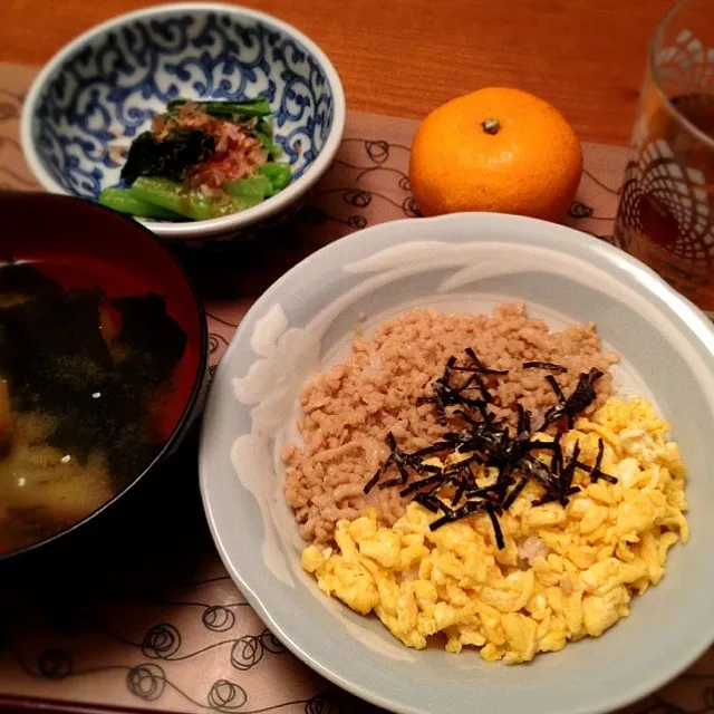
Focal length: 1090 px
Please report the distance between the lens and the seaweed topping at (489, 450).
Answer: ~35.8 cm
What's the depth of the boiled green vegetable at (184, 199) in this frame?
Answer: ~42.6 cm
Looking at this photo, what's the depth of the scrambled egg?
Answer: ~35.1 cm
Determine whether the ground meat soboro is located at a distance greater than 89 cm from the camera. True or false?
Answer: false
What's the depth of the mandarin orange in this frame?
Answer: ~39.7 cm
Is it the case that the spot at pixel (502, 445) is closer to the camera than the spot at pixel (112, 108)? True or false?
Answer: true
Camera distance of the spot at pixel (380, 379)?
Answer: ~37.8 cm
For this image, determine the depth of the spot at pixel (259, 377).
Answer: ~36.7 cm
